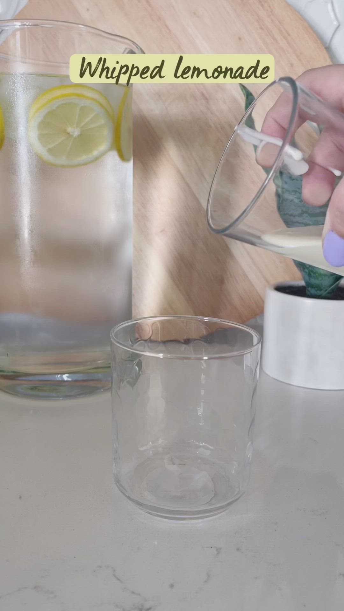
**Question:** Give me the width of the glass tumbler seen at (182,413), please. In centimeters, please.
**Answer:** approx. 7.9cm

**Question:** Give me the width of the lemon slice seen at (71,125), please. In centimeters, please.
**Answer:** approx. 5.6cm

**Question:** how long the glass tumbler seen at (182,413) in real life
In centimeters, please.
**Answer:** approx. 11.3cm

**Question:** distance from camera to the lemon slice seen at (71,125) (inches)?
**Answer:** approx. 23.3in

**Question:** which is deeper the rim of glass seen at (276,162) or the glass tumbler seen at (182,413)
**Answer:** the glass tumbler

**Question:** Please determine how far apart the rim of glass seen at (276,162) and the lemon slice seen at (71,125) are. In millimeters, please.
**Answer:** approx. 186mm

